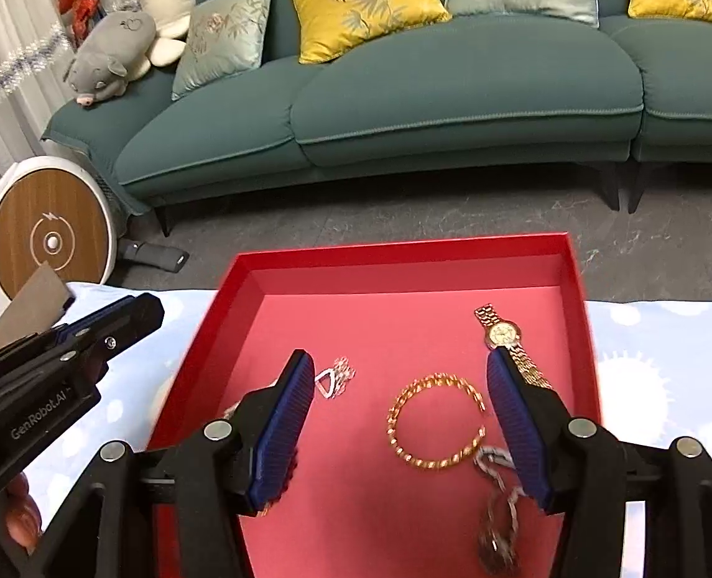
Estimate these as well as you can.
spatial distance the red tray at (398, 256) to the spot at pixel (640, 404) (cm) ... 18
the red tray at (398, 256) camera distance (cm) ... 25
the spot at pixel (301, 213) vs the spot at pixel (640, 459) farther ... spot at pixel (301, 213)
the spot at pixel (640, 404) depth value (cm) ... 16
proximity winner the spot at pixel (339, 366) vs the spot at pixel (679, 56) ... spot at pixel (339, 366)
the spot at pixel (301, 213)–the spot at pixel (646, 257) distance (cm) ... 92
